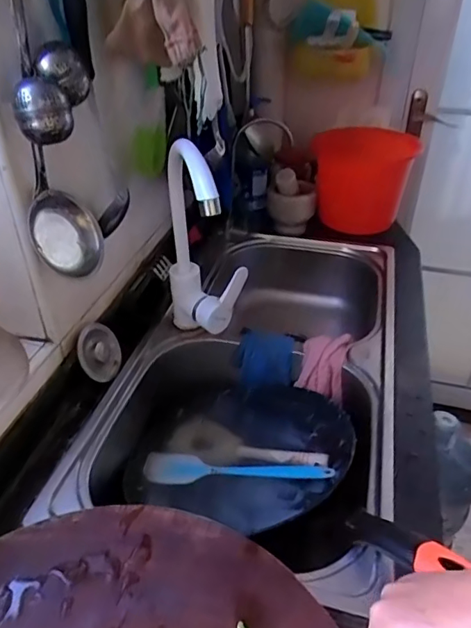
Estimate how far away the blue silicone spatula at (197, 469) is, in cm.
70.2
